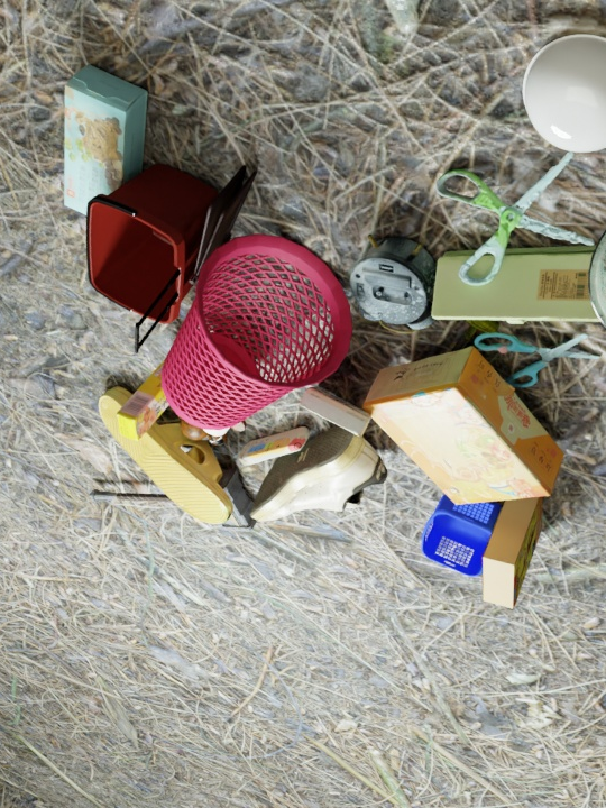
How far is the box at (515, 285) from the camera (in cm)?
104.6
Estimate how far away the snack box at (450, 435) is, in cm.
119.6
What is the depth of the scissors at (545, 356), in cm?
113.0
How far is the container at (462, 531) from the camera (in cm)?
135.7
